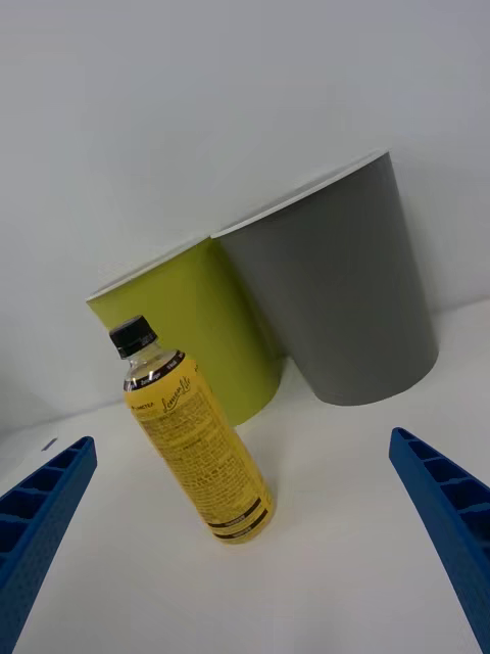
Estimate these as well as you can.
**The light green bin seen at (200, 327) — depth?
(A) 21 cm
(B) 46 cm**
B

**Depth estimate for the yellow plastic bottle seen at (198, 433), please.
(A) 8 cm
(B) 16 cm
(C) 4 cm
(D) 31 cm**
D

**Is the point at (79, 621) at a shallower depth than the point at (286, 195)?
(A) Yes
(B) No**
A

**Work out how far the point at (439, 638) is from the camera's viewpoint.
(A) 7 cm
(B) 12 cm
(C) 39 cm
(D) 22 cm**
D

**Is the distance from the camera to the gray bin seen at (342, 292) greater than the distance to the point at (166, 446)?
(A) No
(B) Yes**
B

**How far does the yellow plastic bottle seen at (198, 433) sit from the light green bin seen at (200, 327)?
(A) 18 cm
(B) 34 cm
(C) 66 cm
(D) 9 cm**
A

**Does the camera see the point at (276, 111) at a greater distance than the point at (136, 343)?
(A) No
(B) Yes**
B

